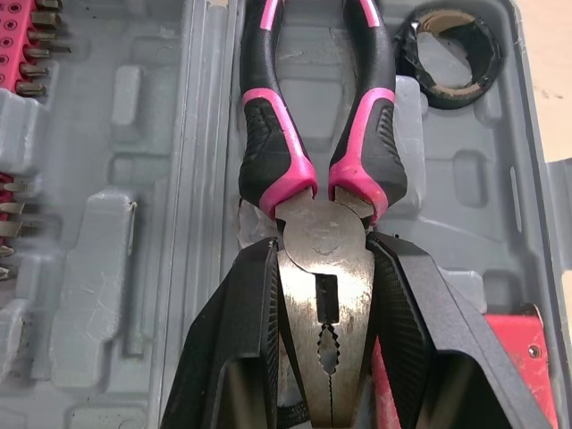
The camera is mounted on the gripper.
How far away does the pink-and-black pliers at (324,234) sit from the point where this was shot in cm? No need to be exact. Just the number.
9

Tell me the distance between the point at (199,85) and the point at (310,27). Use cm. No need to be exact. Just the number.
6

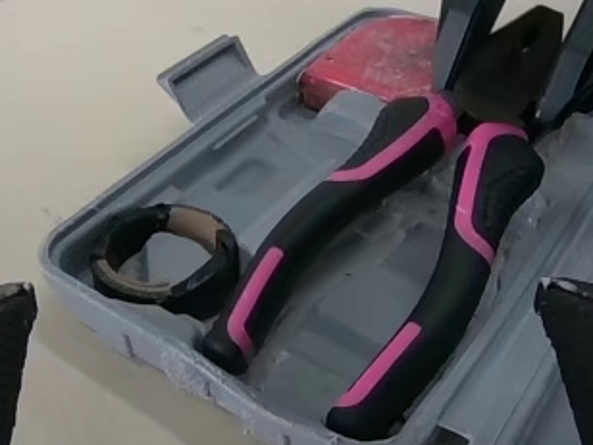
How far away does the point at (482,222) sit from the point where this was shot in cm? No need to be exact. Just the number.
21

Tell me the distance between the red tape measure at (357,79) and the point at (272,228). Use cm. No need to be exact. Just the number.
9

